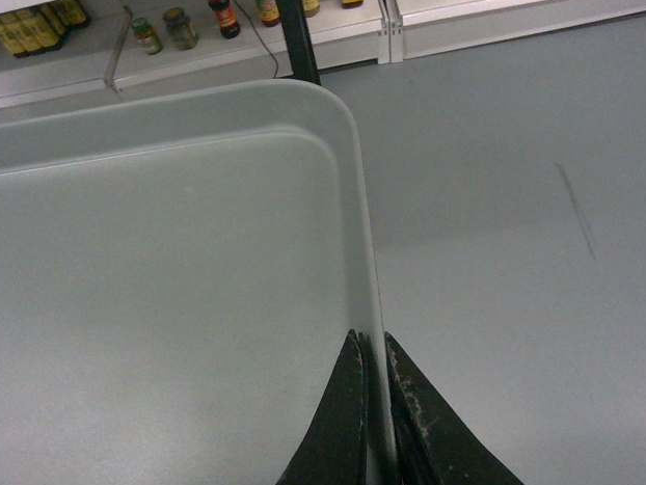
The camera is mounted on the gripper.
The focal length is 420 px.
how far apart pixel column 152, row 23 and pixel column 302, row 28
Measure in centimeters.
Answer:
Roughly 98.6 cm.
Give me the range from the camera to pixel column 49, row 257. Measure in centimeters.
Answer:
It's about 13.6 cm away.
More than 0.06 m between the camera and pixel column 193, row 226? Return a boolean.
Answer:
true
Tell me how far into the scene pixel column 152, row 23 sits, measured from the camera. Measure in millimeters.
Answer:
Somewhere near 1524 mm.
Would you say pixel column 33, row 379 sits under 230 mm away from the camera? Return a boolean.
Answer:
true
